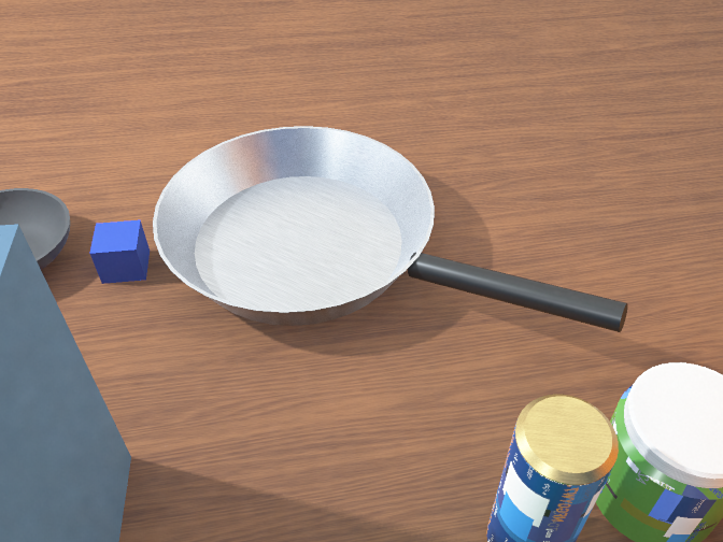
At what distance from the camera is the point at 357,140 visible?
2.267ft

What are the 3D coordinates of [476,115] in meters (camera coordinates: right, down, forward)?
(0.129, -0.175, 0.792)

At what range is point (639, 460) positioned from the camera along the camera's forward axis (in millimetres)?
408

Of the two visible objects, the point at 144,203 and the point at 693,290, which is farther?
the point at 144,203

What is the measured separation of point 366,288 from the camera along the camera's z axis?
607mm

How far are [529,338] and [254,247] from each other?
10.03 inches

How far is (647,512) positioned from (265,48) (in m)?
0.70

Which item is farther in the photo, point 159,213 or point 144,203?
point 144,203

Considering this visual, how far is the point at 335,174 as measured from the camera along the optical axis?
2.321ft

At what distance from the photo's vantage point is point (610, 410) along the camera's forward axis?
524mm

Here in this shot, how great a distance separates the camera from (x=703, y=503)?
39.7cm

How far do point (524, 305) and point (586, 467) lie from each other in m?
0.20

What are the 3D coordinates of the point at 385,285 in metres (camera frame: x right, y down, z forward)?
(0.019, 0.011, 0.554)

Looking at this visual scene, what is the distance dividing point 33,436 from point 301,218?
361 millimetres

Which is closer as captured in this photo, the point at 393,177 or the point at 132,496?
the point at 132,496

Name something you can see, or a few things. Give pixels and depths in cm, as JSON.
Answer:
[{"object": "pan", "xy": [323, 231], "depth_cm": 65.6}, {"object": "jar", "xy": [681, 454], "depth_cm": 39.1}, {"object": "cube", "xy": [119, 252], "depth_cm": 59.6}, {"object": "can", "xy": [553, 471], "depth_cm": 34.7}]

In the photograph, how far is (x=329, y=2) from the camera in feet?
3.22

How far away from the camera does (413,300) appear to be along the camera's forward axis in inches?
23.71
